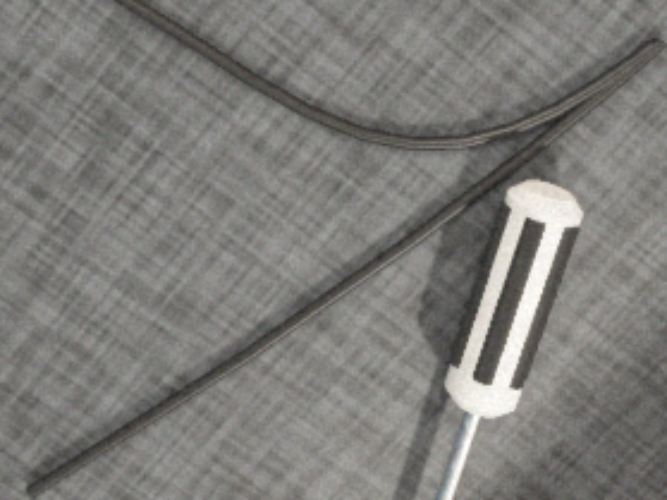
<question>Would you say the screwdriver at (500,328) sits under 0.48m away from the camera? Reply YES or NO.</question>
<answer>YES.</answer>
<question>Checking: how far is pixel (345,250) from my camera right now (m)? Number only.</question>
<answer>0.349</answer>
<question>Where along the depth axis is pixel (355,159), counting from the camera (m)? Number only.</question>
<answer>0.340</answer>
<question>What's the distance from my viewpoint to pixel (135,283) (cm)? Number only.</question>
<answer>34.8</answer>
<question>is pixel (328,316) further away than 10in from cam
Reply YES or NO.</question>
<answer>YES.</answer>
